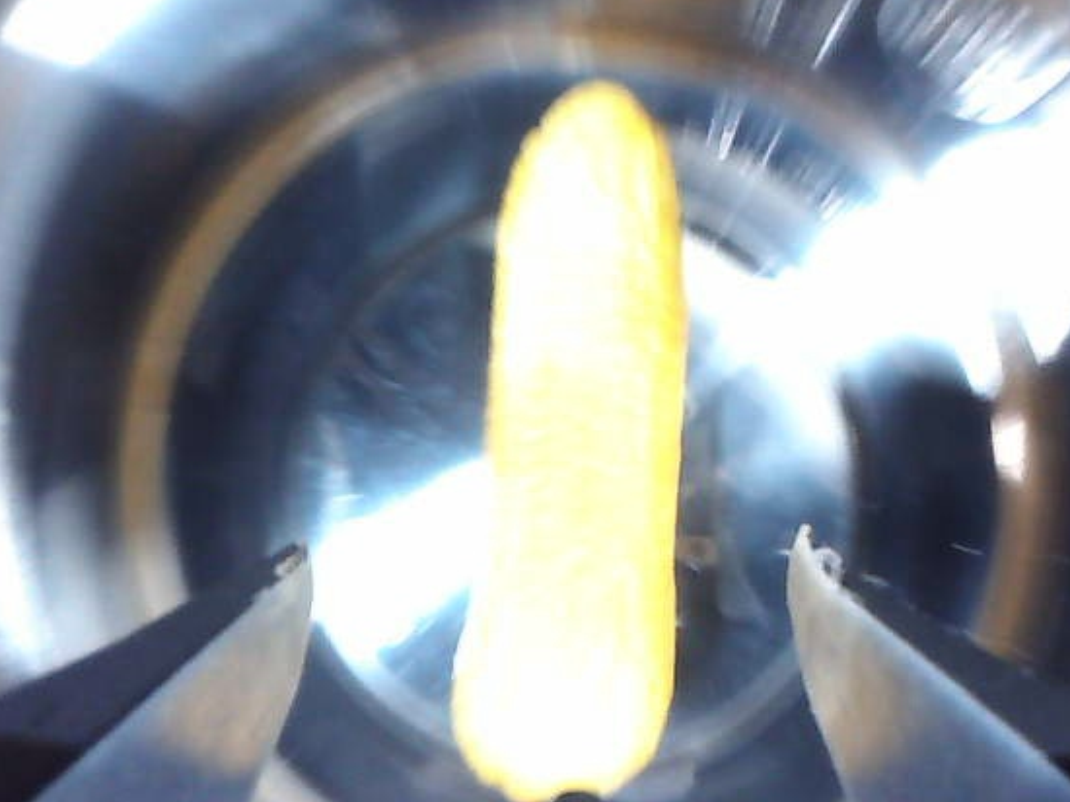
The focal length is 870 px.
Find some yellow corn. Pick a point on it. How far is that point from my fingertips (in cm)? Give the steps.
Where the fingertips would meet: at (565, 565), depth ≈ 13.4 cm
Yellow corn: at (580, 438), depth ≈ 16.9 cm
Forward = object depth - fingertip depth = 16.9 - 13.4 = 3.5 cm
Right of the fingertips ≈ 0.3 cm
Down from the fingertips ≈ -1.8 cm
Straight-line distance = √(forward² + right² + down²) = √(3.5² + 0.3² + (-1.8)²) = 3.9 cm
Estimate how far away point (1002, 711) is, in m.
0.07
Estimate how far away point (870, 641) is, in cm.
8.8
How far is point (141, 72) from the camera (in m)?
0.19
